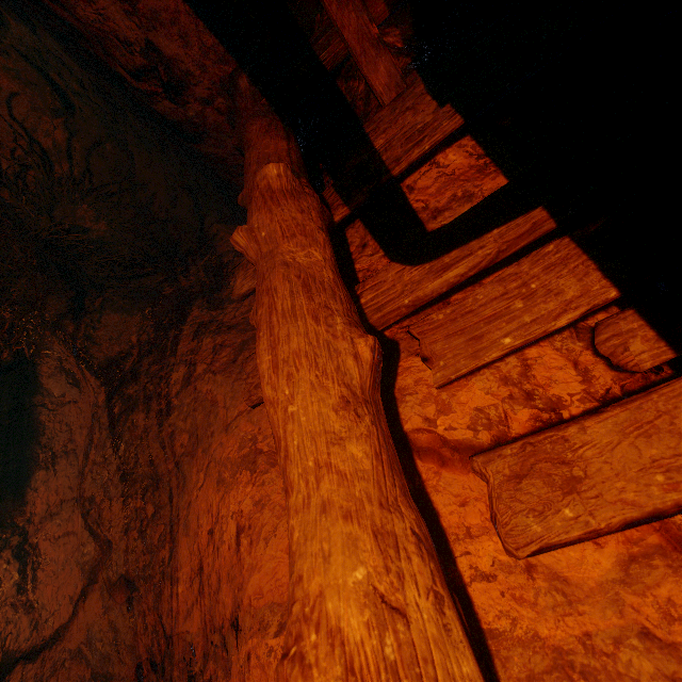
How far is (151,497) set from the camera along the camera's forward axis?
229cm

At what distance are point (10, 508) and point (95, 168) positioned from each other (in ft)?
10.3

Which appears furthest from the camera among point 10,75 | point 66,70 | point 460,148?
point 66,70

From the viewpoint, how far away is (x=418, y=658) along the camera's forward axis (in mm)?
632

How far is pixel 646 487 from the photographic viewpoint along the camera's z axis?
2.45 ft

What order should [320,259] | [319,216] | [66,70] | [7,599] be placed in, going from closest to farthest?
1. [320,259]
2. [319,216]
3. [66,70]
4. [7,599]

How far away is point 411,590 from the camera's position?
27.7 inches

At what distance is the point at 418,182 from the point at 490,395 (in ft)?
3.66

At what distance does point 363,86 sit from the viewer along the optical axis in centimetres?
212

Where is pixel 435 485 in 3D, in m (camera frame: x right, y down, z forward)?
(0.29, 0.44, 1.03)

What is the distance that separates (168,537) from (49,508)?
1893 mm

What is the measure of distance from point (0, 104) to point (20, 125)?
0.42 ft

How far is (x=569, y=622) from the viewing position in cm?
77

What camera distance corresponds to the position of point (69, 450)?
124 inches

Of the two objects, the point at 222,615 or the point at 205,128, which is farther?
the point at 205,128

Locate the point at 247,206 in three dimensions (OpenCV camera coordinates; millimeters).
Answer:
(-458, -662, 1674)

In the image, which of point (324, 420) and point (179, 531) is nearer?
point (324, 420)

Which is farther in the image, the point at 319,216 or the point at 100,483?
the point at 100,483

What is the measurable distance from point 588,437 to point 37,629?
158 inches

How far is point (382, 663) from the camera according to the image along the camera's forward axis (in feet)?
1.99

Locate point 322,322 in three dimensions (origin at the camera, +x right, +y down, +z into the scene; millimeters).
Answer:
(-59, -59, 1075)

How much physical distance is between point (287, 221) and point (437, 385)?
2.82ft

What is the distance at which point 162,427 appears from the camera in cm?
238
